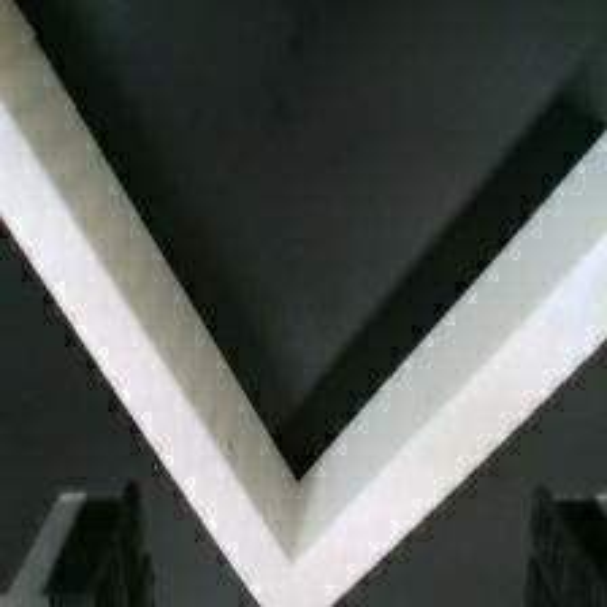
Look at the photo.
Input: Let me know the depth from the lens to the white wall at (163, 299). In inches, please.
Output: 6.6 in
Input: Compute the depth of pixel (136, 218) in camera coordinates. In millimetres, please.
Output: 171 mm
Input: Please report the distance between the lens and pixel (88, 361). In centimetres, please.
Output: 19.5 cm
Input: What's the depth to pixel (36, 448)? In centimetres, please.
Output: 21.0 cm
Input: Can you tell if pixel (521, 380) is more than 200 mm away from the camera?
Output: No
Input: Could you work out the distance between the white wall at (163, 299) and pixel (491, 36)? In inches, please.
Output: 5.2 in
